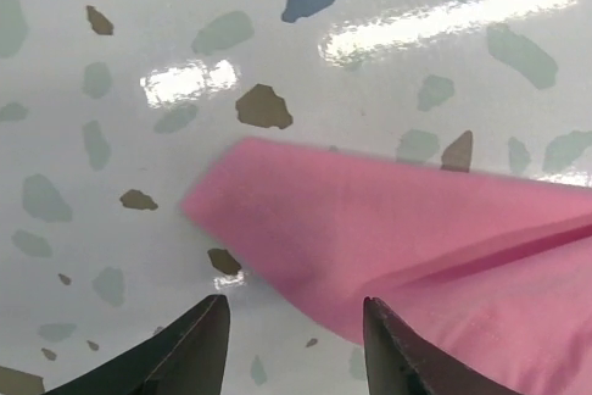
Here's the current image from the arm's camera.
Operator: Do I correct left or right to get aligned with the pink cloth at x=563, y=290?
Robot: For the pink cloth at x=563, y=290, it's right.
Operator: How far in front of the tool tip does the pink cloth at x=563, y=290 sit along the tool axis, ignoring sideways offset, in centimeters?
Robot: Approximately 2.9 centimeters.
